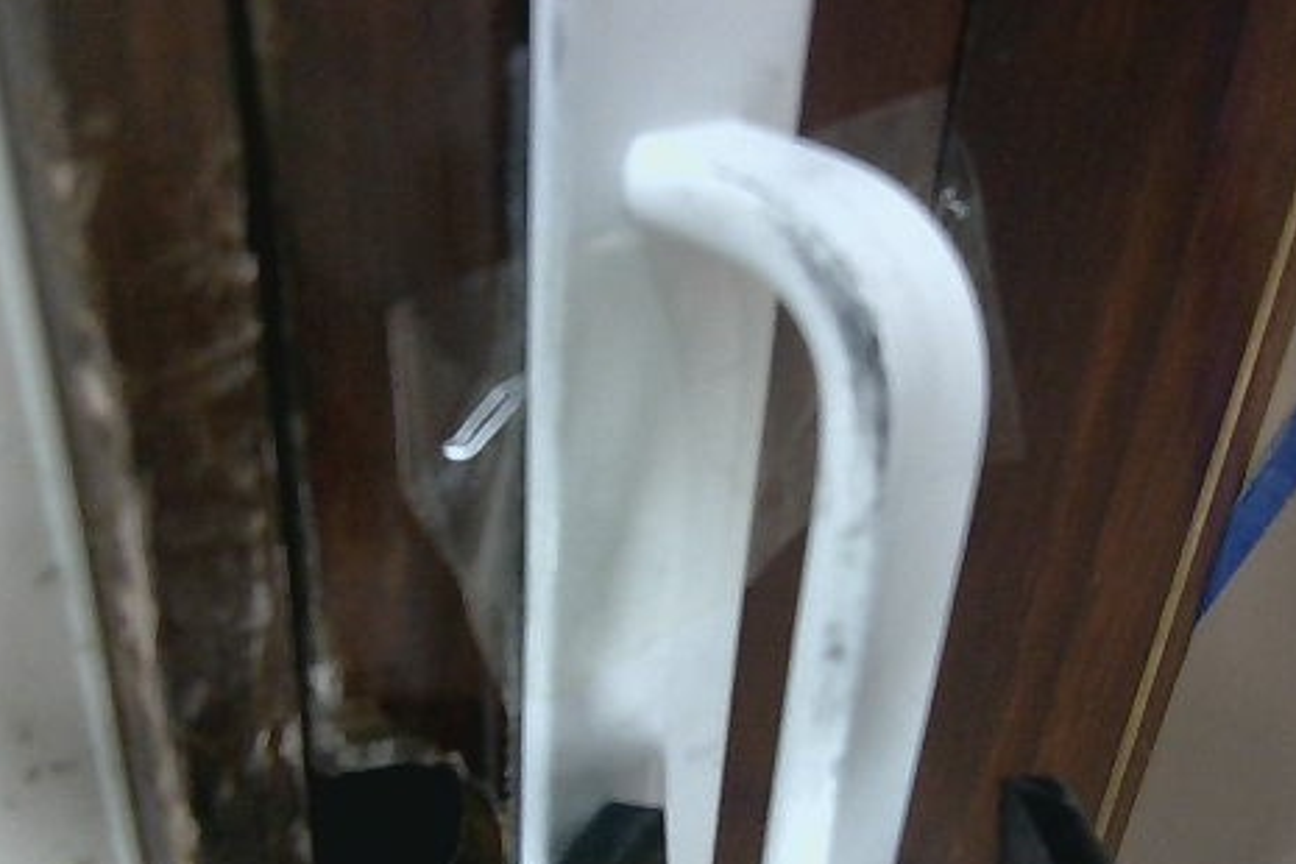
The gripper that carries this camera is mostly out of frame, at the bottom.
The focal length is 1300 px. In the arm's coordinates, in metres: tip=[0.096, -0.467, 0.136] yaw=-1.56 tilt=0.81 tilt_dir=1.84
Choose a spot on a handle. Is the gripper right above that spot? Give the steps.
Handle: pixel (681, 207)
Where the gripper would land: (817, 838)
Error right in the picture ≈ 0.010 m (measured in the arm's xy plane; from this camera angle, the point appears left of the landing spot)
Error up in the picture ≈ 0.080 m
Picture right, in the arm's axes = (cos(yaw), sin(yaw)) = (cos(-1.56), sin(-1.56)) = (0.011, -1.000)
Picture up, in the arm's axes = (-sin(yaw), cos(yaw)) = (1.000, 0.011)
Move = error right · picture right + error up · picture up = 0.010 · (0.011, -1.000) + 0.080 · (1.000, 0.011) = (0.080, -0.009) m
Target = tip + move = (0.096, -0.467) + (0.080, -0.009) = (0.176, -0.476) m
Length of the move = √(0.080² + (-0.009)²) = 0.081 m
Lined up (within 0.02 m)? 0.081 ≥ 0.02, so no
